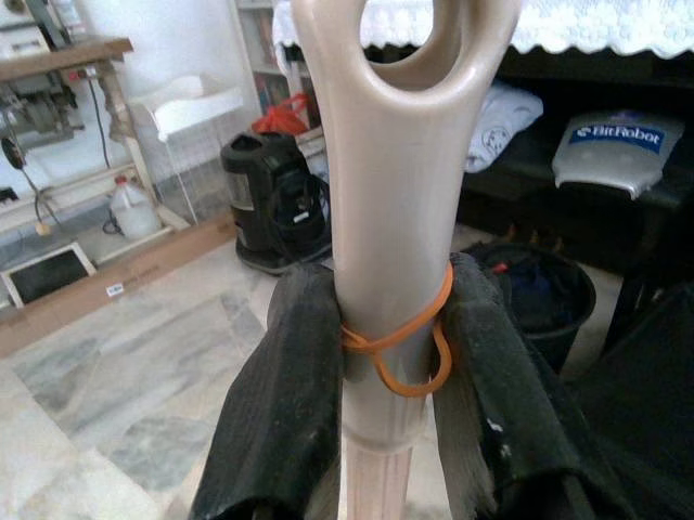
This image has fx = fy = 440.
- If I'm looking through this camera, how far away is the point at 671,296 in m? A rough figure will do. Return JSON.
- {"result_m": 0.87}
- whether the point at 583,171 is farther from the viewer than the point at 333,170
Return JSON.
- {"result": true}
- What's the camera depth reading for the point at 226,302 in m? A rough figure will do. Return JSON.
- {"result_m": 1.33}
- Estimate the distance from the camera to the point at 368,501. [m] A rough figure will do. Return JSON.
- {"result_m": 0.12}
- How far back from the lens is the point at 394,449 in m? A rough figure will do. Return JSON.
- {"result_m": 0.11}
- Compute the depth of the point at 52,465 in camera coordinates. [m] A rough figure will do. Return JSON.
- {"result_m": 0.97}
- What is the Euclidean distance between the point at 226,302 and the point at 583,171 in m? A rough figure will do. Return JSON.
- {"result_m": 1.01}
